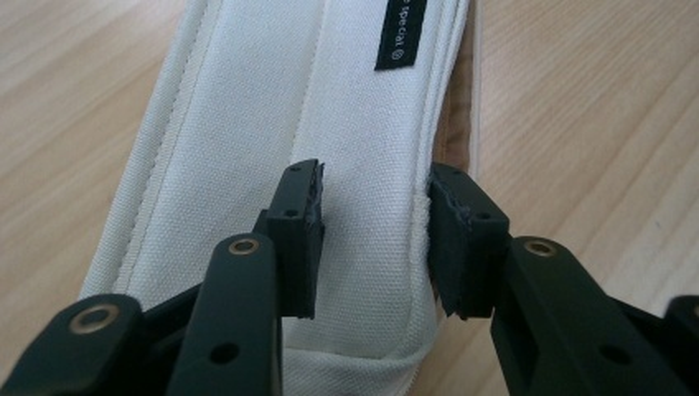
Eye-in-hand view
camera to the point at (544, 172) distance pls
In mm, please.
137 mm
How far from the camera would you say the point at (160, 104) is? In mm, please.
138 mm
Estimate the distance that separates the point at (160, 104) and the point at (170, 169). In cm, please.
2.9 cm
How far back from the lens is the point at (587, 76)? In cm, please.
15.0 cm
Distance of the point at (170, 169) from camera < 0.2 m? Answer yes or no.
yes
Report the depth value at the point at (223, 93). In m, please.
0.140 m
